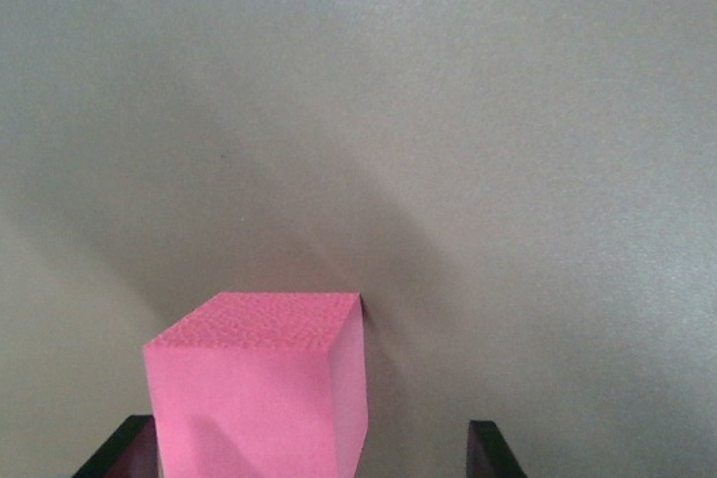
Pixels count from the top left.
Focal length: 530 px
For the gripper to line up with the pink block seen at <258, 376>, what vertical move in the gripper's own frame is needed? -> About 2.3 cm up.
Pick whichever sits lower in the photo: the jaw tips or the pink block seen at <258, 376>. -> In the photo, the jaw tips appear lower than the pink block seen at <258, 376>.
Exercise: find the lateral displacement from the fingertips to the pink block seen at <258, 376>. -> 1.6 cm to the left to line up with the pink block seen at <258, 376>.
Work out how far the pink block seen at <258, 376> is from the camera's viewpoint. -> 15.9 cm, roughly.
